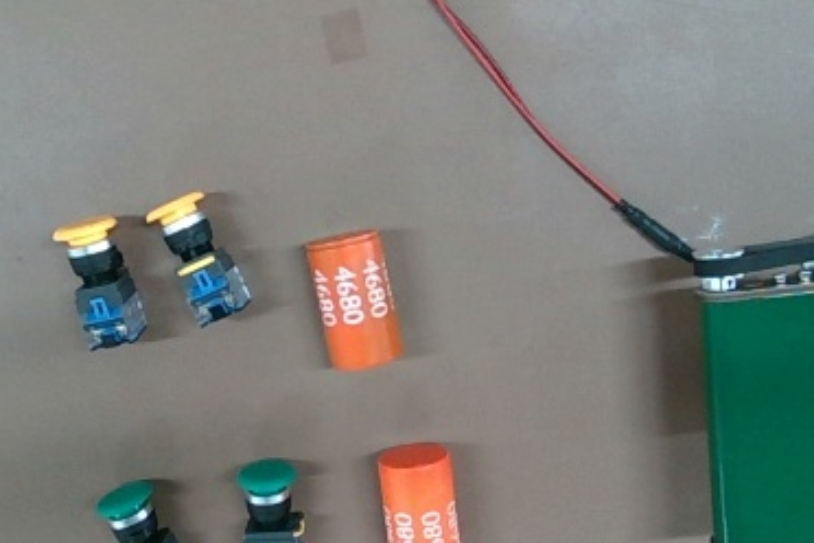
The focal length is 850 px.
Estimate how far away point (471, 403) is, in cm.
55.7
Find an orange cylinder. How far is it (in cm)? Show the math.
Position in the image: (419, 471)
Endpoints: (386, 520), (456, 512)
Apparent size = √((456 - 386)² + (520 - 512)²) = 70 px
Real size ≈ 4.4 cm
Distance from the camera = focal length · real size / apparent size = 850 · 4.4 / 70 = 53.4 cm
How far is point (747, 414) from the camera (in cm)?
48.1
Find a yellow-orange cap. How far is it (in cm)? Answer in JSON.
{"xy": [184, 204], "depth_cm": 51.4}
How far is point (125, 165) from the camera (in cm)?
54.1
